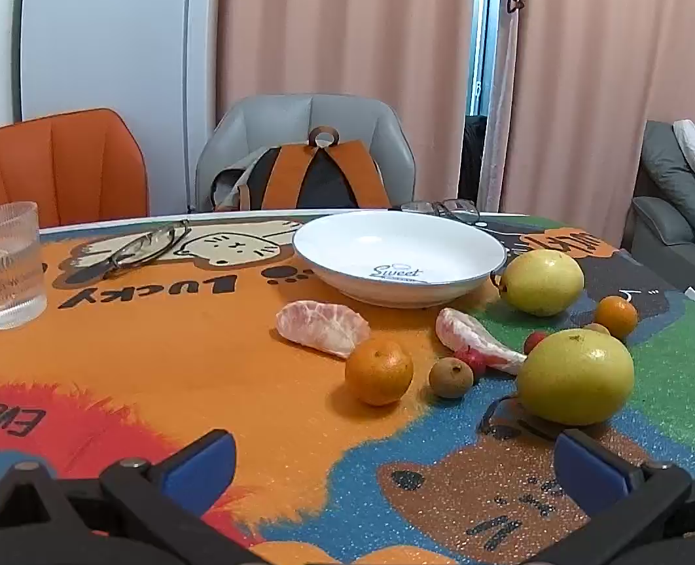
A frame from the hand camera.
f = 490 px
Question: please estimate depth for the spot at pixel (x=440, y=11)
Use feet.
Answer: About 5.2 ft.

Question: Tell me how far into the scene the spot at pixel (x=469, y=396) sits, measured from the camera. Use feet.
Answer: About 1.0 ft.

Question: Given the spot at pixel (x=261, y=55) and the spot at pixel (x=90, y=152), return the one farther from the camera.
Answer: The spot at pixel (x=261, y=55).

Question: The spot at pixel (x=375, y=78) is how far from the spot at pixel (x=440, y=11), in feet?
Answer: About 1.2 ft.

